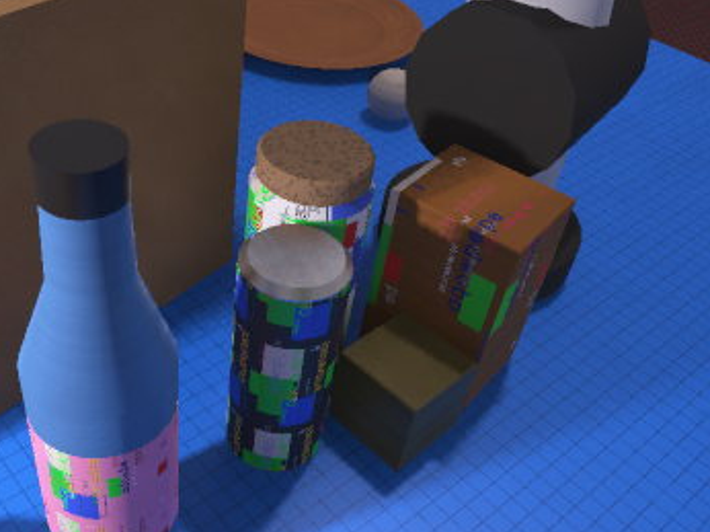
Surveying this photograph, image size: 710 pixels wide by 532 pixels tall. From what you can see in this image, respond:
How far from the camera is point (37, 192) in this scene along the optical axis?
230 millimetres

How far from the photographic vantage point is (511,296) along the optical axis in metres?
0.436

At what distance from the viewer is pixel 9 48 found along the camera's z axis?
1.051ft

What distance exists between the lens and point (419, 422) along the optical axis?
421mm

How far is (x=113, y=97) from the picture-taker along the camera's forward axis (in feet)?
1.262

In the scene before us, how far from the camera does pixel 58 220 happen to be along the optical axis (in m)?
0.233

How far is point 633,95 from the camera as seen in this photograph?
2.740ft

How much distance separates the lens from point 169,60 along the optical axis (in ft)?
1.332

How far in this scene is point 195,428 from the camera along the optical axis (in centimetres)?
44.1
